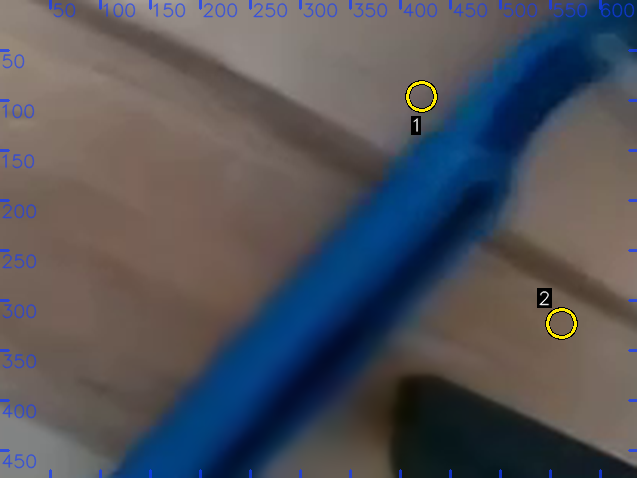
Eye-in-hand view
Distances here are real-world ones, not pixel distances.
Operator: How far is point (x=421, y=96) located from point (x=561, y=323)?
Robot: 2.8 centimetres
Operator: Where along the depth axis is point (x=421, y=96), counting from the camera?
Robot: 10.3 centimetres
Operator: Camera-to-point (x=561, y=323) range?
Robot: 11.1 centimetres
